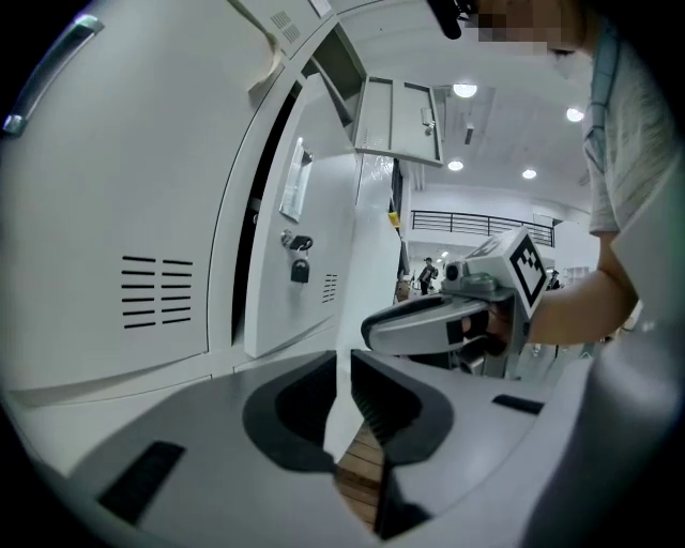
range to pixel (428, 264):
201.7 inches
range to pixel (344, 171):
12.9 inches
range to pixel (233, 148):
5.1 inches
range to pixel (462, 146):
125.7 inches
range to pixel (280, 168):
6.2 inches
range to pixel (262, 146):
6.4 inches
